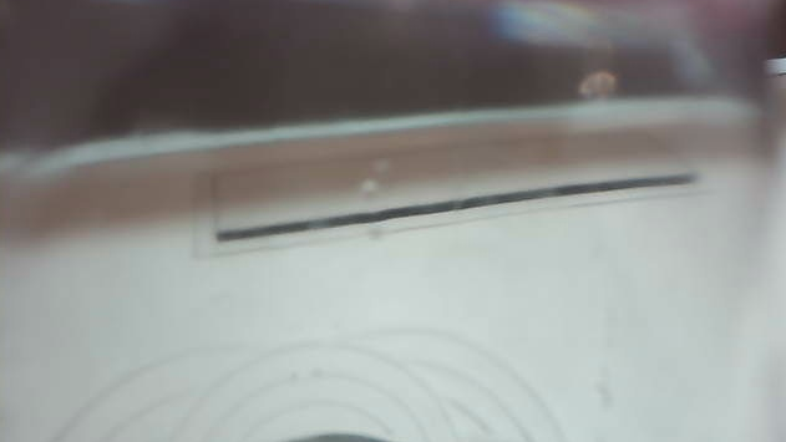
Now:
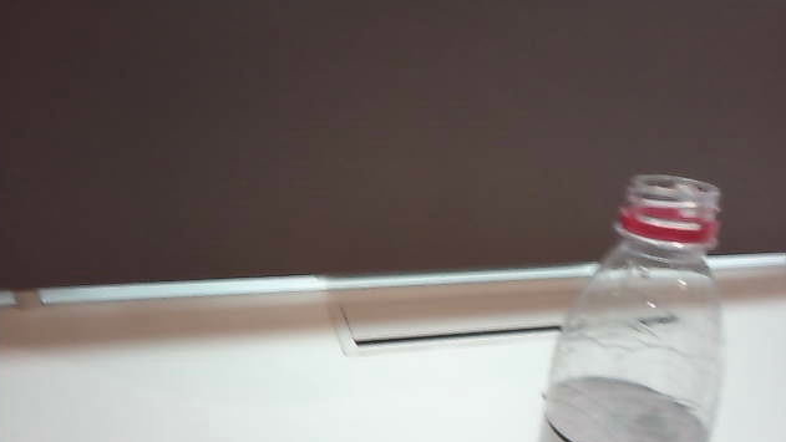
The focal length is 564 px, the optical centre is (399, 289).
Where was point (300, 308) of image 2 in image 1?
[151, 179]
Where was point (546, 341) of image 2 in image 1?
[511, 217]
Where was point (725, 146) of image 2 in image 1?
out of view
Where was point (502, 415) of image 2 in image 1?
[421, 361]
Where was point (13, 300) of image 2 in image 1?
out of view
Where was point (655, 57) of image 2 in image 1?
out of view
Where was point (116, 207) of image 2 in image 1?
out of view
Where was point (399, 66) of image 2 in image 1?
out of view
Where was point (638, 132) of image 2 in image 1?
out of view
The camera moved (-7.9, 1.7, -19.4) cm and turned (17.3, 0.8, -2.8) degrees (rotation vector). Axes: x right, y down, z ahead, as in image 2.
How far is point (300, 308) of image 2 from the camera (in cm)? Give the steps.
Match in image 1: (151, 179)
Lens distortion: small
Without the rotation = (151, 179) rotated by (-17.3, -0.8, 2.8) degrees = (147, 339)
Disparity in x = 147 − 300 = -153 px
Pixels from centre = 147 − 399 = -252 px
Depth = (focal length × move right − pixels from centre × move ahead) / disparity = (564 × (-7.9) − (-252) × (-19.4)) / (-153) = (-4455.6 − 4888.8) / (-153) = -9344.4 / (-153) = 61.1 cm
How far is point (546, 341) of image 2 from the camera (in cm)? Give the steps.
Match in image 1: (511, 217)
Lens distortion: small
Without the rotation = (511, 217) rotated by (-17.3, -0.8, 2.8) degrees = (503, 394)
Disparity in y = 394 − 341 = 53 px
Pixels from centre = 394 − 289 = 105 px
Depth = (focal length × move down − pixels from centre × move ahead) / disparity = (564 × 1.7 − 105 × (-19.4)) / 53 = (958.8 − (-2037)) / 53 = 2995.8 / 53 = 56.5 cm
